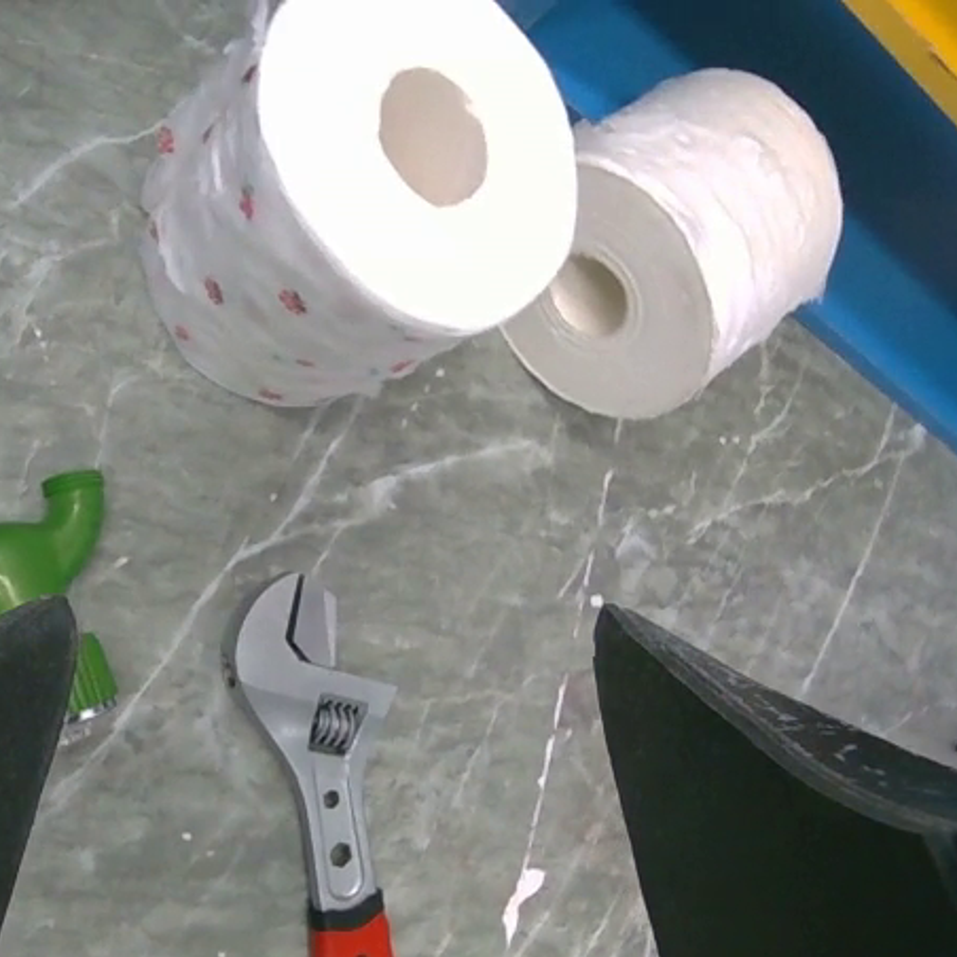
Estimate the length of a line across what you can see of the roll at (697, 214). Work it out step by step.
True size ~ 14.4 cm
Edges: (622, 418), (749, 74)
Size in pixels = sqrt((749 - 622)**2 + (418 - 74)**2) = 367 px
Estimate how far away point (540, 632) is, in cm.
40.4
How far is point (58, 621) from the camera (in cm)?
14.2
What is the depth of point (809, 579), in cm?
49.4
